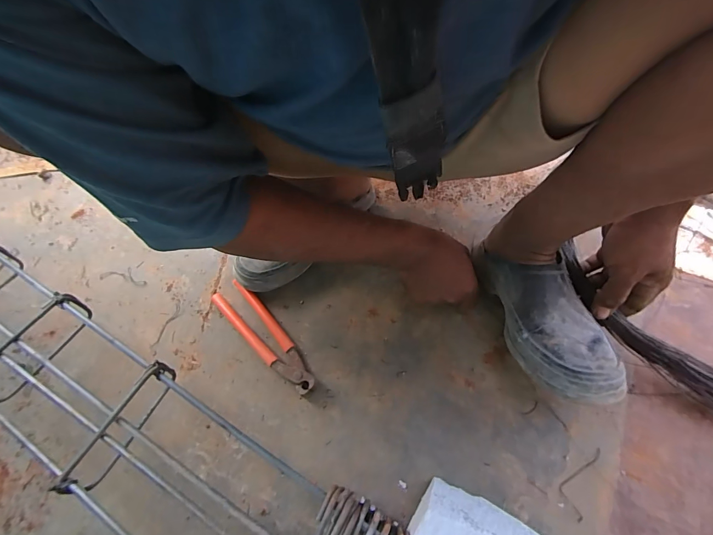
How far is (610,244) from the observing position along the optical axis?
0.40 metres

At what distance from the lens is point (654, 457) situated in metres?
0.41

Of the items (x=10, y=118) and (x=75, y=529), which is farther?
(x=75, y=529)

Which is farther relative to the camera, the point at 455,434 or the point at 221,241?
the point at 455,434

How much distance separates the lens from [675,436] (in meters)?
0.42

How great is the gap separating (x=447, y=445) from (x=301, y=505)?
191 millimetres

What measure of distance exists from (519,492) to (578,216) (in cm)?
31.9

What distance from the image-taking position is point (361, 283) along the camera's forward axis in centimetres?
56.3

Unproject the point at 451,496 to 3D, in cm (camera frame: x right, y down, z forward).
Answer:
(10.1, 24.3, 37.7)

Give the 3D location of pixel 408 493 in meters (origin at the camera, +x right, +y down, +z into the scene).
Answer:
(0.062, 0.269, 0.421)

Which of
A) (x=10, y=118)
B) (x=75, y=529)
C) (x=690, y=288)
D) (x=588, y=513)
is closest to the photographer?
(x=10, y=118)

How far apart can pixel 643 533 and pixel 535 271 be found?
301 mm

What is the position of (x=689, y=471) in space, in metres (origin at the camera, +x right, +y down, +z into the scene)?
(0.376, 0.230, 0.401)

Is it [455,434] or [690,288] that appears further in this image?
[690,288]

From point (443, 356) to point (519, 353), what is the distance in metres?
0.11

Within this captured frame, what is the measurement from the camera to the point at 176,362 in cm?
53.4

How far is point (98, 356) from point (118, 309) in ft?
0.25

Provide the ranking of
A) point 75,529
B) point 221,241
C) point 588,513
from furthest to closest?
point 75,529 > point 588,513 > point 221,241

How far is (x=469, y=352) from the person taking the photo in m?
0.49

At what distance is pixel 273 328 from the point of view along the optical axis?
0.53 meters

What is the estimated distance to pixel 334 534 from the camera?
330 millimetres

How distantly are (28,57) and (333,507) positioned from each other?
1.320 feet

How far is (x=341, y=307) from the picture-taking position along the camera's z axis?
54.9 cm
